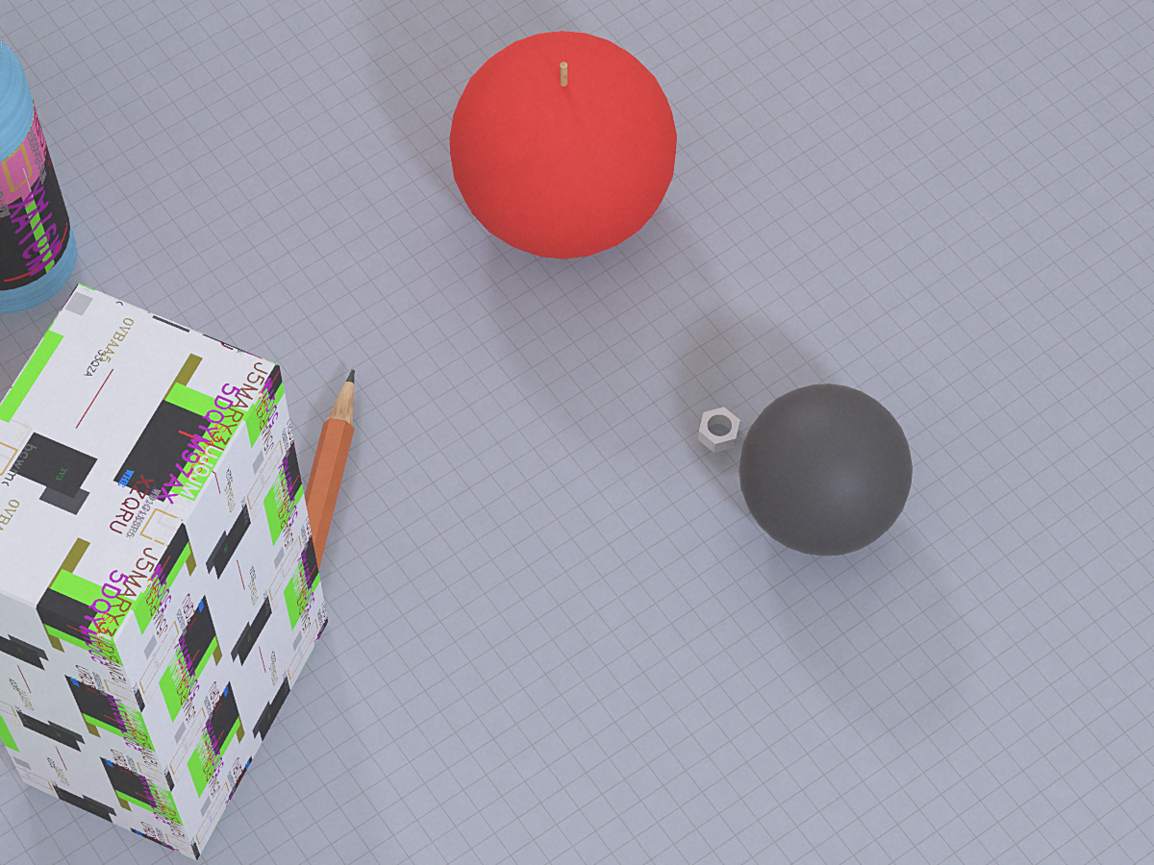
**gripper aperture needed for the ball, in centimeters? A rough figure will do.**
6

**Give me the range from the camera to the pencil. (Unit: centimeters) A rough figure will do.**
86

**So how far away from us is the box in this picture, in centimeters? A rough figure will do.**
67

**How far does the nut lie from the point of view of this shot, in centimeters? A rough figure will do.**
88

